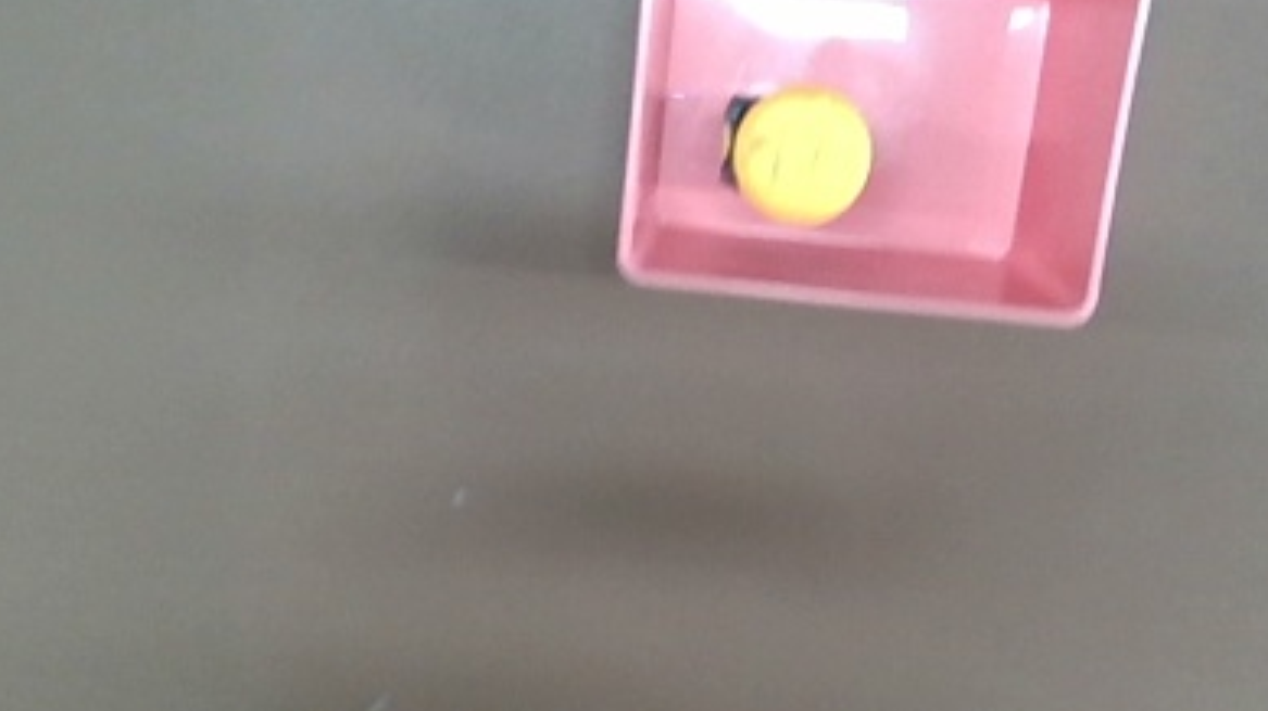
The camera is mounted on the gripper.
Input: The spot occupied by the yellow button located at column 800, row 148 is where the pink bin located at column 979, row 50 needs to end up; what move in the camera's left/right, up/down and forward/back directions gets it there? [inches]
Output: left: 2.7 inches; down: 1.9 inches; back: 2.9 inches
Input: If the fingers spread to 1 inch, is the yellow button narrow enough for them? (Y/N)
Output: N
